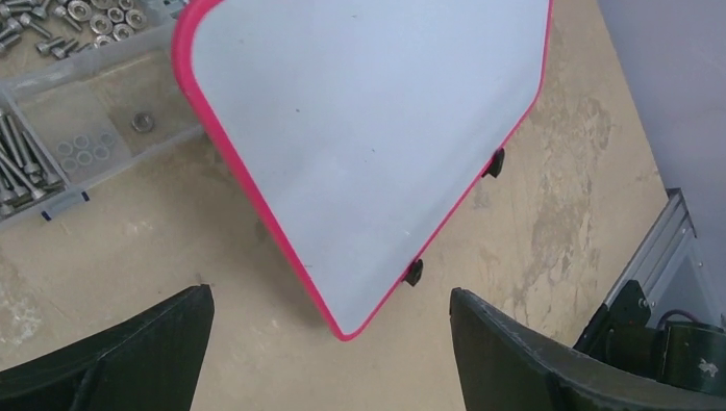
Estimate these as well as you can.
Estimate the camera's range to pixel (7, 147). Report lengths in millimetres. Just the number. 256
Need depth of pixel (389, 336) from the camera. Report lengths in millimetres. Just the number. 414
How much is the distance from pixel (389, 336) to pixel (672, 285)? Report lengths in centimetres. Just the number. 54.6
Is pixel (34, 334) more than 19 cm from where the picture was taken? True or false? true
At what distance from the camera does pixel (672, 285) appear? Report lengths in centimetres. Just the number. 70.4
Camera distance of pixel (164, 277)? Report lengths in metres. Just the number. 0.311
